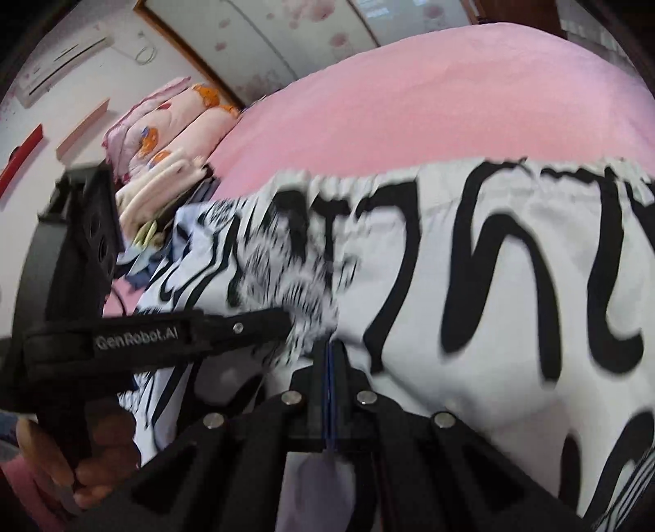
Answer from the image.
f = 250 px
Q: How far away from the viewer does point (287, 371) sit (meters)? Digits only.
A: 0.138
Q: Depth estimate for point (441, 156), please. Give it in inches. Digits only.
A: 7.0
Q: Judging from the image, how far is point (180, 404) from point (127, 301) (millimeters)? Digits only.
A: 527
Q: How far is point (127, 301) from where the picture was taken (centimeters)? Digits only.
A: 48.0
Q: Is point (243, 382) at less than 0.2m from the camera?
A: Yes.
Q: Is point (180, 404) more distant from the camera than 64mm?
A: Yes.
